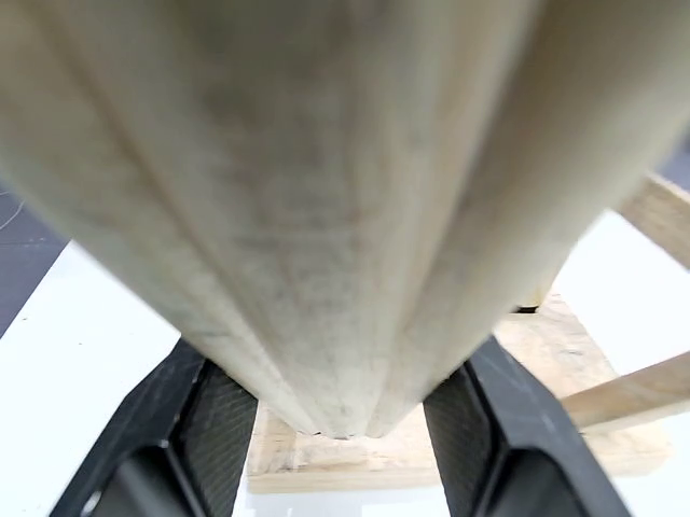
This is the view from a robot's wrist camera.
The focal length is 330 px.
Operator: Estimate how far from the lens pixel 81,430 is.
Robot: ~19.7 cm
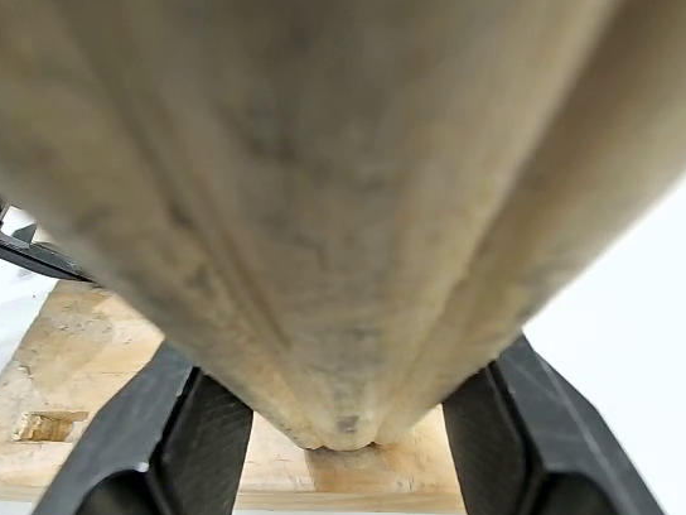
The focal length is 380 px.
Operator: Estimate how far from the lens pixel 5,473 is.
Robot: ~12.7 cm
